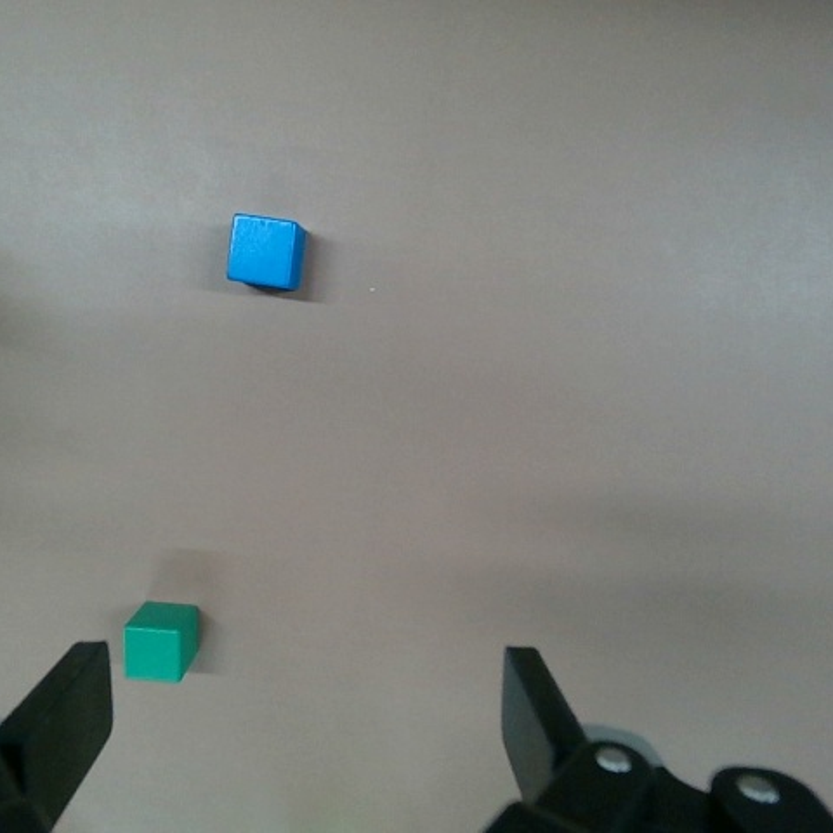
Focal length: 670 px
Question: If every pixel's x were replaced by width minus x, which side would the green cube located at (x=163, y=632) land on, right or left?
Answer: Right

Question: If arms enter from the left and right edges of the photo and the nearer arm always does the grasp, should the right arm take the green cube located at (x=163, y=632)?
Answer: No

